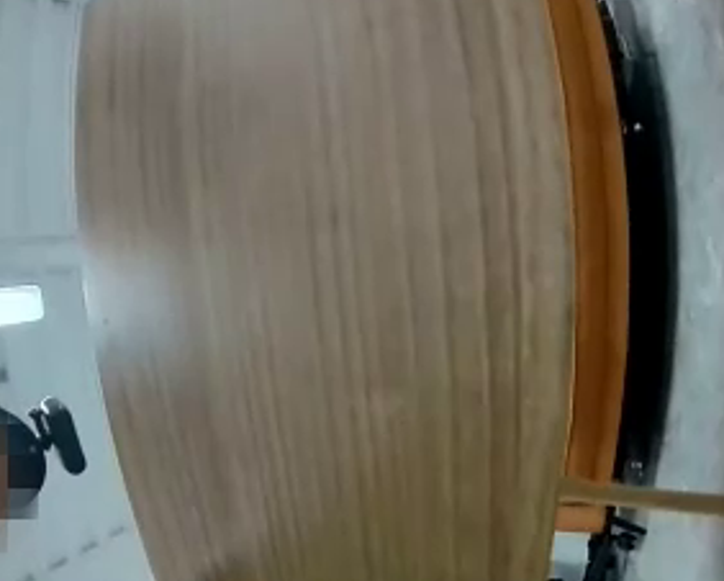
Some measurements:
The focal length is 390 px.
The range from the camera to the point at <52, 515> is 1.7 m.
The point at <44, 312> is at a depth of 2.0 m.
Seen from the camera, the point at <57, 104> lies at a depth of 2.2 m.
The scene depth at the point at <88, 394> is 2.2 m.
